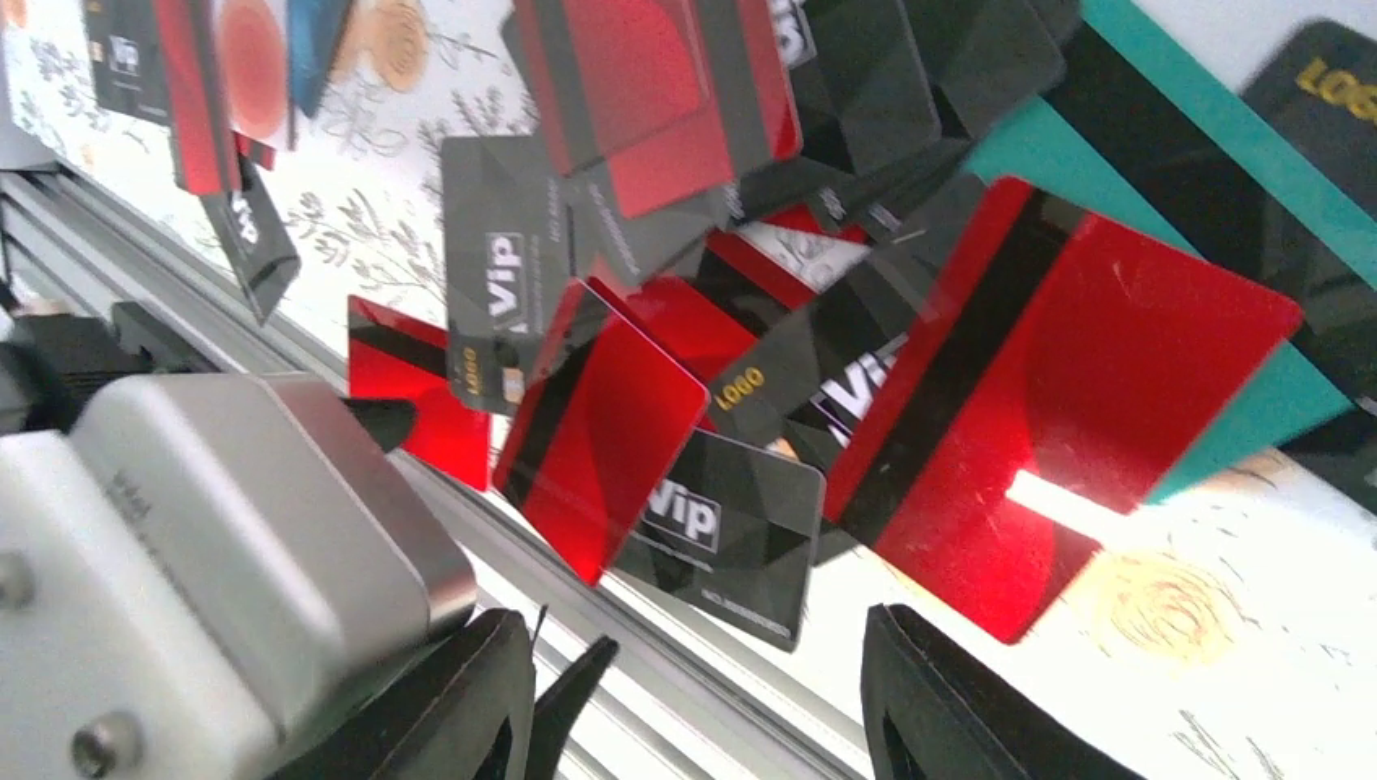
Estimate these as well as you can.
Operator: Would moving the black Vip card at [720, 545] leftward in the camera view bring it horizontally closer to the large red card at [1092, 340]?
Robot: no
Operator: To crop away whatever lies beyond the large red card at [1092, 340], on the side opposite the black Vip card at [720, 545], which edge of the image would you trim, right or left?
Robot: right
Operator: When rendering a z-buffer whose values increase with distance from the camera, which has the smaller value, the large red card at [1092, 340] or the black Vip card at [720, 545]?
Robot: the large red card
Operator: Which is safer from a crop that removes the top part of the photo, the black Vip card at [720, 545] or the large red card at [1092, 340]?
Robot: the black Vip card
